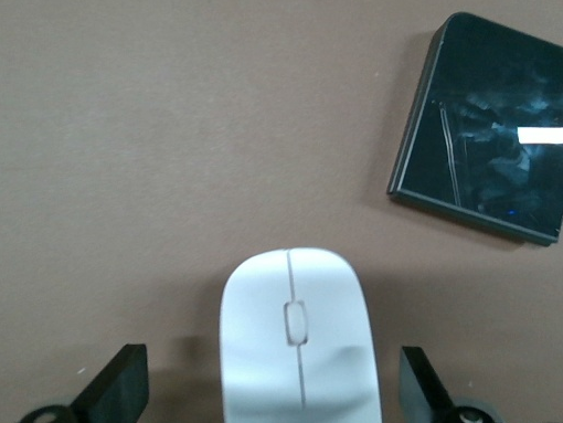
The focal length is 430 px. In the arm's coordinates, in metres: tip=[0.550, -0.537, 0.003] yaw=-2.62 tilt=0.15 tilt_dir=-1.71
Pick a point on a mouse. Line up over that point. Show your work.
Mouse: at (296, 347)
Spot straight below the gripper: (274, 356)
Gap right in the picture ~ 0.008 m
Gap up in the picture ~ 0.007 m
Picture right, in the arm's axes = (cos(yaw), sin(yaw)) = (cos(-2.62), sin(-2.62)) = (-0.867, -0.498)
Picture up, in the arm's axes = (-sin(yaw), cos(yaw)) = (0.498, -0.867)
Move = gap right * picture right + gap up * picture up = 0.008 * (-0.867, -0.498) + 0.007 * (0.498, -0.867) = (-0.003, -0.010) m
Target = tip + move = (0.550, -0.537) + (-0.003, -0.010) = (0.547, -0.547) m
Distance to move = sqrt((-0.003)**2 + (-0.010)**2) = 0.010 m
Lined up already (within 0.02 m)? 0.010 < 0.02, so yes
